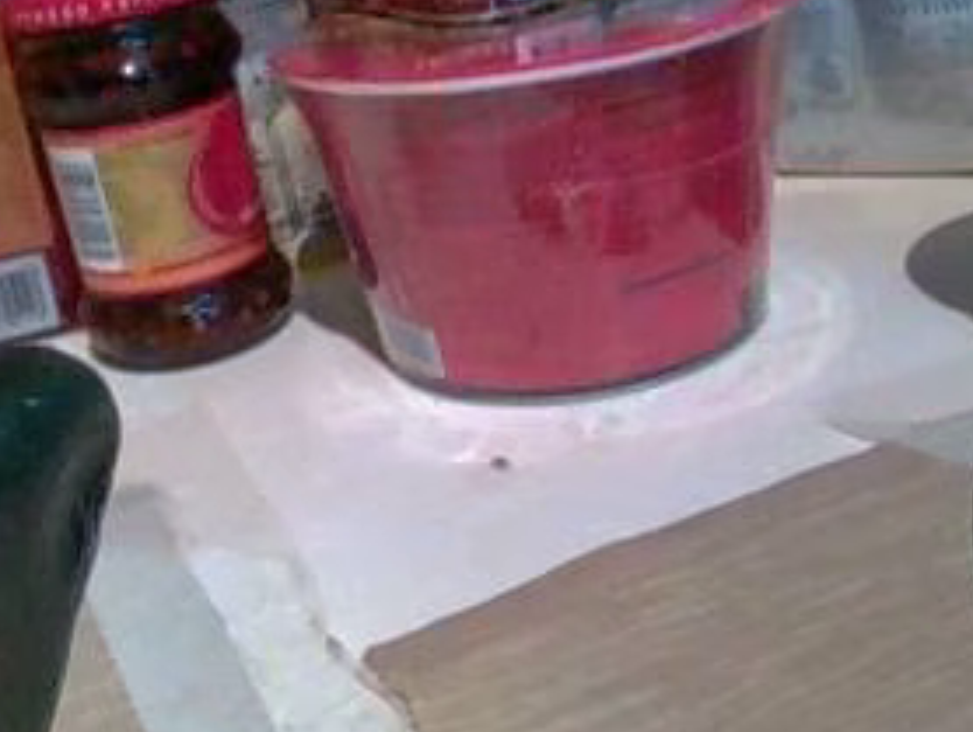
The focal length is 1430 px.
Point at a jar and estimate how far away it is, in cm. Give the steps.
Position in the image: (120, 36)
Endpoints: (54, 179), (242, 140)
Size in pixels = sqrt((242 - 54)^2 + (179 - 140)^2) = 192 px
Real size ≈ 5.0 cm
Distance = focal length * real size / size in pixels = 1430 * 5.0 / 192 = 37.2 cm
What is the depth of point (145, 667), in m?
0.265
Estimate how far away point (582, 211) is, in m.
0.313
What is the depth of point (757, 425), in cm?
31.3
